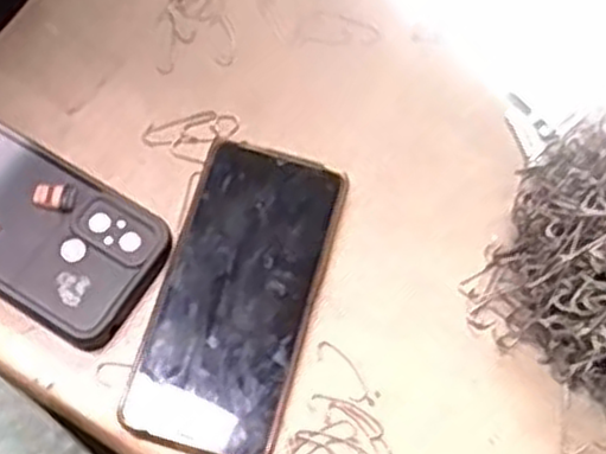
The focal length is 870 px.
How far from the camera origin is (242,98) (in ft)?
1.682

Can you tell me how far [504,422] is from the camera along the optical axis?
1.452 ft

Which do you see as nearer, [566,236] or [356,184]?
[566,236]

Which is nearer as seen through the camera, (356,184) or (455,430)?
(455,430)

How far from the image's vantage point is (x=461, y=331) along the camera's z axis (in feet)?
1.515

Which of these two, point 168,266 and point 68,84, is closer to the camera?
point 168,266

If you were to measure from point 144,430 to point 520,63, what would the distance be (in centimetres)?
30.6

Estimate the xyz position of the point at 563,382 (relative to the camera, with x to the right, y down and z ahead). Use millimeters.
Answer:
(134, 80, 452)

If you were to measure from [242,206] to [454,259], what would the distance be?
11.9 centimetres

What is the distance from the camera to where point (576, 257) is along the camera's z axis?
43.0 centimetres

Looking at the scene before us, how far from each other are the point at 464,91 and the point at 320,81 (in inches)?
3.30

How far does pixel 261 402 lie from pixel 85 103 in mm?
206

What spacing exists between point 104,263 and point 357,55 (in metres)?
0.197

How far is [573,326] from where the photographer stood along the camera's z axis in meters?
0.427

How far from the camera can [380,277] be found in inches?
18.58

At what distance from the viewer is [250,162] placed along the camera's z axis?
481 millimetres

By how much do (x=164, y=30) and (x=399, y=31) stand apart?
0.142 metres

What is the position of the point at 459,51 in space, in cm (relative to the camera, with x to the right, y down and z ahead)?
(9.3, -10.4, 53.0)

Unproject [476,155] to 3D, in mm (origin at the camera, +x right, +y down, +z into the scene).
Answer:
(97, -40, 500)

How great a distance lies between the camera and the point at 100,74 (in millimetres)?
515

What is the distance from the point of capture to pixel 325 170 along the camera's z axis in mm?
485
